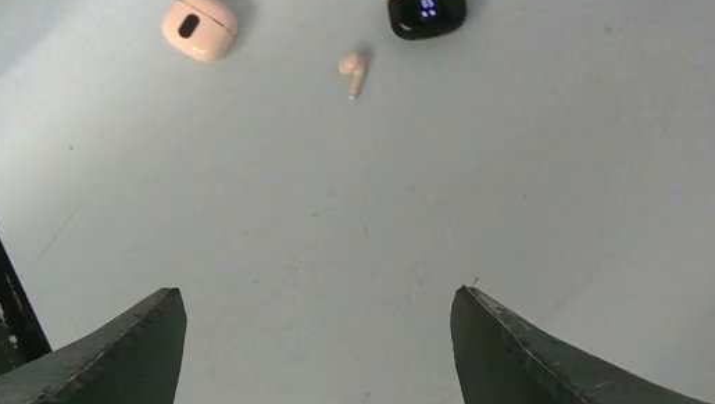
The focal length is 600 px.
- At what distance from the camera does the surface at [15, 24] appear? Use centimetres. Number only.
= 47.9
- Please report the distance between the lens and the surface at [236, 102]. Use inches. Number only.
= 17.3
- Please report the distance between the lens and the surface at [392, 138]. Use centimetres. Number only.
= 42.1
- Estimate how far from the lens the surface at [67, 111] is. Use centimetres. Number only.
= 45.7
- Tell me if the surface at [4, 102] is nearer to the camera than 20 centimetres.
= no
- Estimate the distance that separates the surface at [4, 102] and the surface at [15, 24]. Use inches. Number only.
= 2.6
